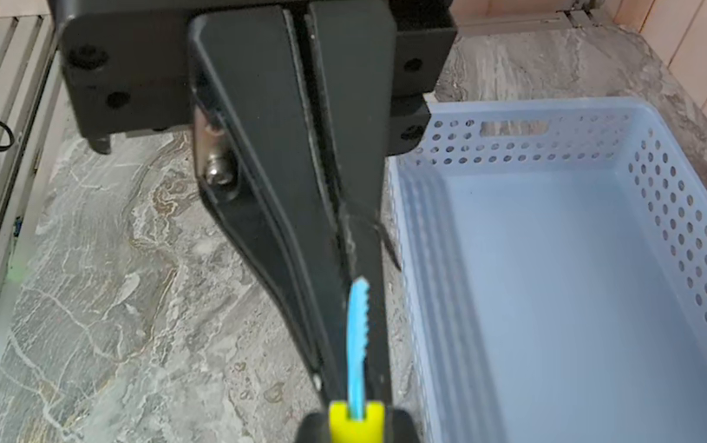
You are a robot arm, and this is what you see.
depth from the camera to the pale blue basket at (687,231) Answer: About 49.9 centimeters.
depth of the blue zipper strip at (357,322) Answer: About 10.8 centimeters.
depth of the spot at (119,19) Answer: About 11.5 centimeters.
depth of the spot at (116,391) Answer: About 46.6 centimeters.
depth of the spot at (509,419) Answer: About 45.7 centimeters.
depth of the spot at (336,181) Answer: About 11.8 centimeters.
